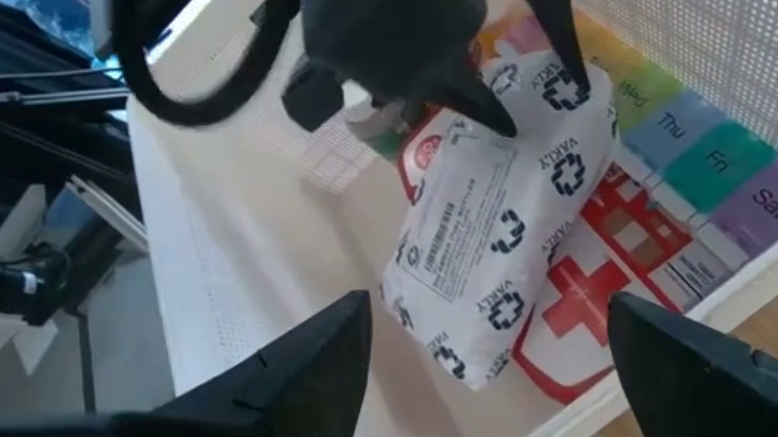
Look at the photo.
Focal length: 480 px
Horizontal move in the image needed to bring the pill organizer @ column 710, row 152 to the red pouch @ column 591, row 307: left.
Vertical direction in the photo, the pill organizer @ column 710, row 152 to the red pouch @ column 591, row 307: down.
